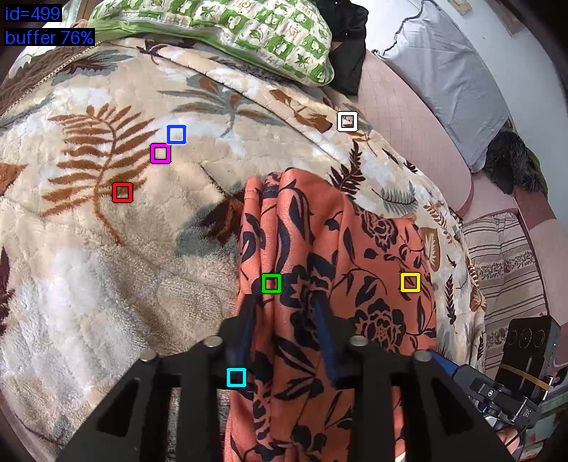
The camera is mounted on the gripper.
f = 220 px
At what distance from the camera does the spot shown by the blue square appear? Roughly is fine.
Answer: Approx. 17 cm.
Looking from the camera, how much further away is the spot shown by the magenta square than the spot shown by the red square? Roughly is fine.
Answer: Approx. 3 cm.
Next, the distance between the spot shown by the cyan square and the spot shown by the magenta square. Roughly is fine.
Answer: Approx. 18 cm.
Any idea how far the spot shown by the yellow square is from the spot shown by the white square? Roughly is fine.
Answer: Approx. 36 cm.
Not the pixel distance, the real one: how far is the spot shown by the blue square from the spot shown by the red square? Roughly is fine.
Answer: Approx. 8 cm.
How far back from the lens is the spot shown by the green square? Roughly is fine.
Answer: Approx. 12 cm.
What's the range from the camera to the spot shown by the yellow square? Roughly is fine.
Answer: Approx. 20 cm.
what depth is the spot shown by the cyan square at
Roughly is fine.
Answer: Approx. 6 cm.
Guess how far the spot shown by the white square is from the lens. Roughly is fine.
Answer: Approx. 40 cm.
